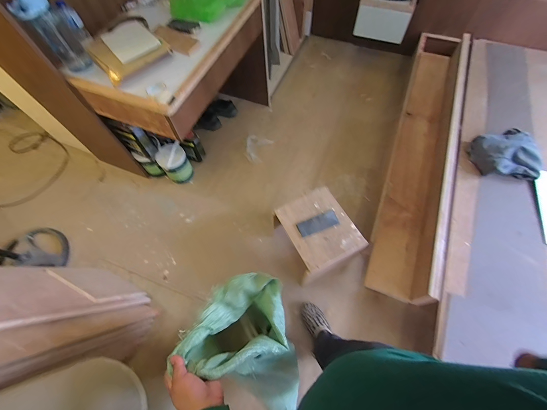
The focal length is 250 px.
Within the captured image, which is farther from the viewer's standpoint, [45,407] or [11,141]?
[11,141]

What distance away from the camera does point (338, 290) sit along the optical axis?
130.2 centimetres

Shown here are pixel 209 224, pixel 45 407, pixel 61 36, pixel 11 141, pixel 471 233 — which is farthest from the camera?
pixel 11 141

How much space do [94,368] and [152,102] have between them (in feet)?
2.88

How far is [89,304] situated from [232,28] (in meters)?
1.39

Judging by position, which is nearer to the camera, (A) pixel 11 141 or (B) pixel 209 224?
(B) pixel 209 224

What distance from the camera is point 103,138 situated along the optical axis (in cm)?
148.2

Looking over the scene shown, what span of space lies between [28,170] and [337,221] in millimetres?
2022

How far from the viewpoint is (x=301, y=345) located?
49.61 inches

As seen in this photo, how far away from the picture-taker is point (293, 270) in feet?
4.51

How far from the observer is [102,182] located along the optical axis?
63.76 inches

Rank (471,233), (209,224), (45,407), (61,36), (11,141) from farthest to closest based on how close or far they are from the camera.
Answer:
1. (11,141)
2. (209,224)
3. (471,233)
4. (61,36)
5. (45,407)

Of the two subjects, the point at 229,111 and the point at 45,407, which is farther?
the point at 229,111

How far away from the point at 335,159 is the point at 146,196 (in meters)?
1.26

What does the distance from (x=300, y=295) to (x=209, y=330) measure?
77.5cm

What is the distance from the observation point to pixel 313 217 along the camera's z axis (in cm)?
118.1

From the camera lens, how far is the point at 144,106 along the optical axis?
1.00 m

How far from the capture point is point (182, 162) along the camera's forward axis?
152.4 cm

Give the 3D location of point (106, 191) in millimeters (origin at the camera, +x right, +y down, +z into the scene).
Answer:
(-1052, -87, 1598)

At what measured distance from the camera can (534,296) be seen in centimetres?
102.4

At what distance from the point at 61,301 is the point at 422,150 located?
1.73m

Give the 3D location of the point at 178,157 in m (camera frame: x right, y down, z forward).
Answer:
(-0.561, -0.278, 1.489)

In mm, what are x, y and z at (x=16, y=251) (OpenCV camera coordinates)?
(-1398, 252, 1376)
